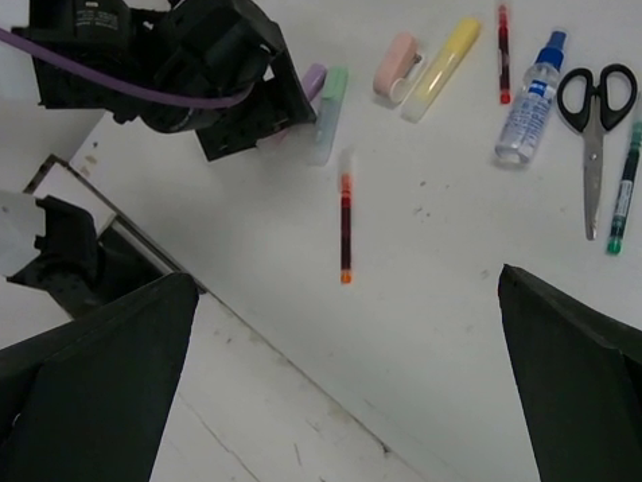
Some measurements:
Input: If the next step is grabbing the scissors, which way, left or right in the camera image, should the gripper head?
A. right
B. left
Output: A
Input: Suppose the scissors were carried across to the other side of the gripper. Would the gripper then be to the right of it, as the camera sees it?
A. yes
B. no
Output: A
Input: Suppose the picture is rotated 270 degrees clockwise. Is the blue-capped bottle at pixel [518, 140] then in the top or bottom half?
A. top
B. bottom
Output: A
